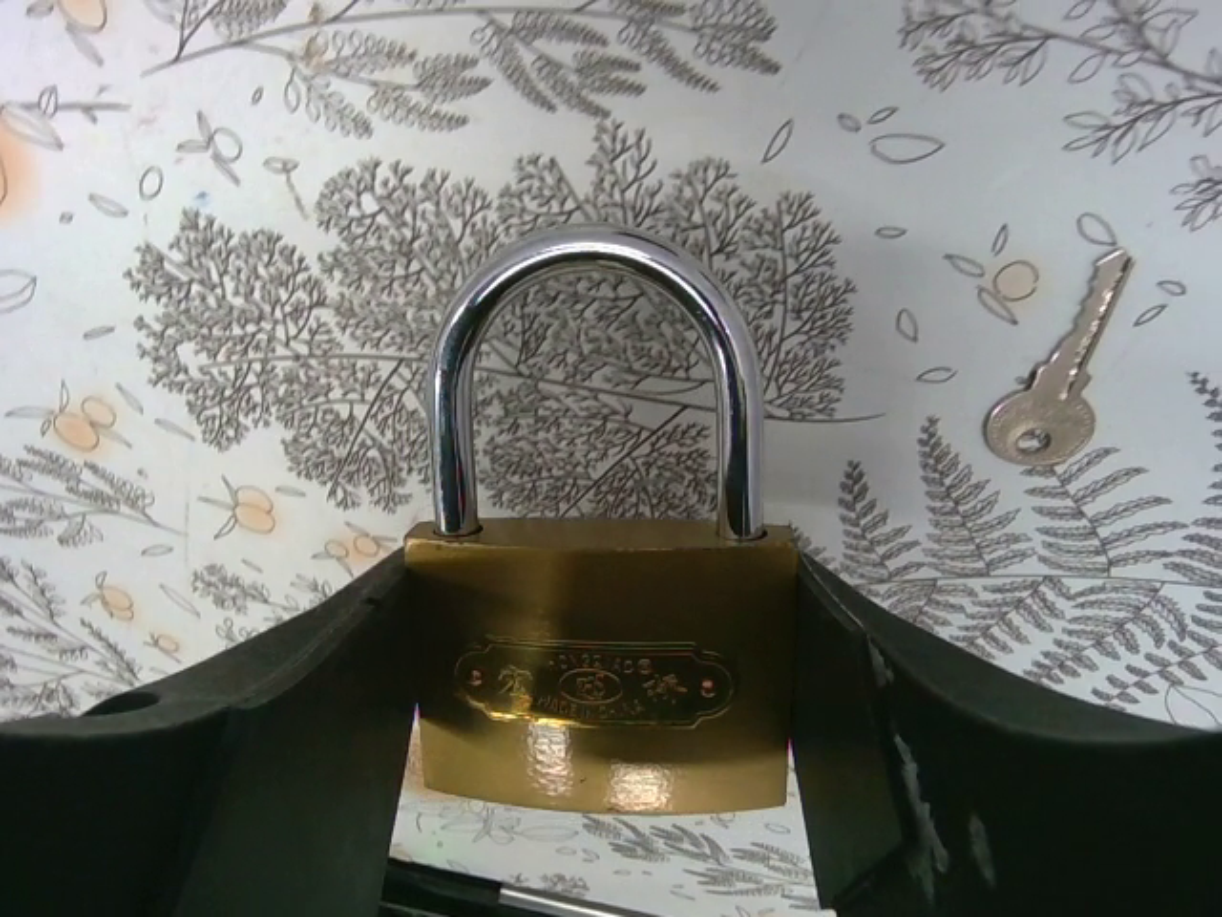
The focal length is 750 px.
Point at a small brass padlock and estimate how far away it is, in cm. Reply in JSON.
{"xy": [604, 660], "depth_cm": 12.6}
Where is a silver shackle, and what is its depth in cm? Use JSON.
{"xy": [562, 249], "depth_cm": 11.6}
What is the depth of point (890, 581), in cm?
17.4
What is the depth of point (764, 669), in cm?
12.6
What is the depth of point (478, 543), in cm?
12.6
